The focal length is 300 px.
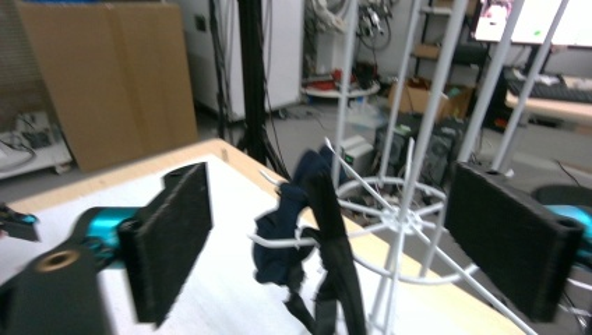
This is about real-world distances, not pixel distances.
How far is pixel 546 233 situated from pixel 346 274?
116mm

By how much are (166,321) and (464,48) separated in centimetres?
293.9

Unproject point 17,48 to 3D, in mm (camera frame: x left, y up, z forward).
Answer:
(1770, 762, 1918)

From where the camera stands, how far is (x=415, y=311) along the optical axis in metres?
0.365

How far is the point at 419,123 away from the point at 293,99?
1402mm

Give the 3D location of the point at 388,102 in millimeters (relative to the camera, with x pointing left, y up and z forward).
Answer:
(-851, 597, 2762)

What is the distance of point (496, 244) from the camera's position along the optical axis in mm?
79

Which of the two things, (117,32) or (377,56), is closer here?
(117,32)

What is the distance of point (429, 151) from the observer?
1630mm

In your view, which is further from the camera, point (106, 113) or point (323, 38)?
point (323, 38)

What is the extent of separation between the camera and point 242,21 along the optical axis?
1338 millimetres

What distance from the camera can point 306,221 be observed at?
52.5 centimetres

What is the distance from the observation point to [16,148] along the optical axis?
6.299 ft

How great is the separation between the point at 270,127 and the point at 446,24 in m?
1.917

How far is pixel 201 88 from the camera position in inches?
99.44

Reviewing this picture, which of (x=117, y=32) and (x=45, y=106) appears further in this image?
(x=45, y=106)

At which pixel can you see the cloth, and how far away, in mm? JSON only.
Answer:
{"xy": [324, 231], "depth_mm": 172}

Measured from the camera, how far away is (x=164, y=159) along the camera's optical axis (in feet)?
2.319
